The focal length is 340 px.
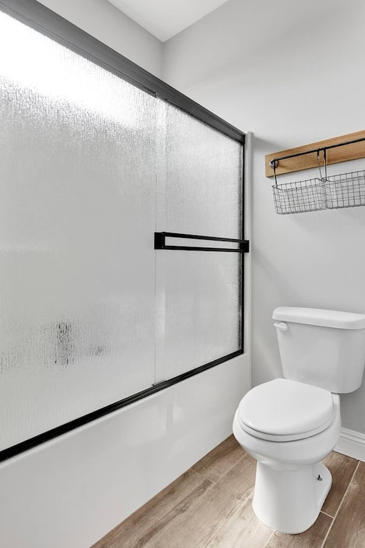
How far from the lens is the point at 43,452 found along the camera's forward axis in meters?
1.10

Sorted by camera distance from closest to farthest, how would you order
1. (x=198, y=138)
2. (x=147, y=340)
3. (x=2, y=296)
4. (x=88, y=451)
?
(x=2, y=296), (x=88, y=451), (x=147, y=340), (x=198, y=138)

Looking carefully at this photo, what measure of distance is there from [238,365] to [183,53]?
230cm

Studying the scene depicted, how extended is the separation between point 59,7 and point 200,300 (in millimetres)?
1928

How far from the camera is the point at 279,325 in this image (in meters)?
1.74

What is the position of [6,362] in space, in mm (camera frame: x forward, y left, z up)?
(1039, 529, -265)

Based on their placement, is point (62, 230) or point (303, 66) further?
point (303, 66)

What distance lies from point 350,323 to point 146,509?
1176 mm

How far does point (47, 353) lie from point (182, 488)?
912 mm

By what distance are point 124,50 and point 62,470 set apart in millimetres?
2558

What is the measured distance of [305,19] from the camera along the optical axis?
185cm

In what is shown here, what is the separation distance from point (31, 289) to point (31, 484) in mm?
597

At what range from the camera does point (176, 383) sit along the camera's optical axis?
5.25 feet

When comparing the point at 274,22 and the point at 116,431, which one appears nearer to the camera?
the point at 116,431

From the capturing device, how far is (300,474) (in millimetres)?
1305

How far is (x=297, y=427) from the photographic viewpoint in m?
1.21

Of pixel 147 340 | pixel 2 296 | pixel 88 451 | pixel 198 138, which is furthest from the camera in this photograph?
pixel 198 138

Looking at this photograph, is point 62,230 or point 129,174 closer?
point 62,230

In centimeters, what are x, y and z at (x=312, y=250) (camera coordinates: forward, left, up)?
(184, -72, 13)

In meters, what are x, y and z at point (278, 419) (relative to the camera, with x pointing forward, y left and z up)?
(1.26, -0.36, -0.54)

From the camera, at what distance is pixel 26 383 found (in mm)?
1087

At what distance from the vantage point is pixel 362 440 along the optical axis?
1695 millimetres

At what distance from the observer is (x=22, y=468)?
1048mm
